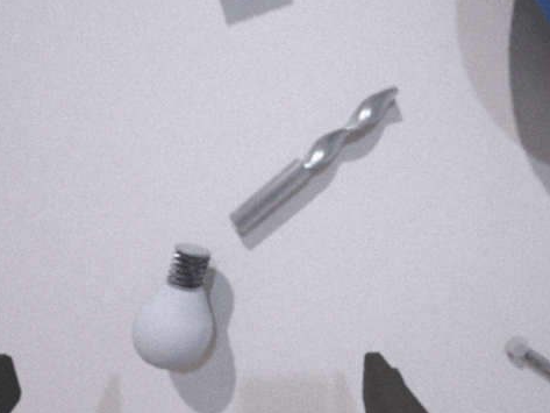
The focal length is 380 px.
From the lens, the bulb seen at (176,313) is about 6.3 inches away.
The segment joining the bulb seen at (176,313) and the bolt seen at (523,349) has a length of 6.0 inches.
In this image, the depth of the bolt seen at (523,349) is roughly 6.4 inches.
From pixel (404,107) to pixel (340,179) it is 1.7 inches.
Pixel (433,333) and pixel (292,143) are 4.4 inches apart.
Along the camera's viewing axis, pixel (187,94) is 7.3 inches out.
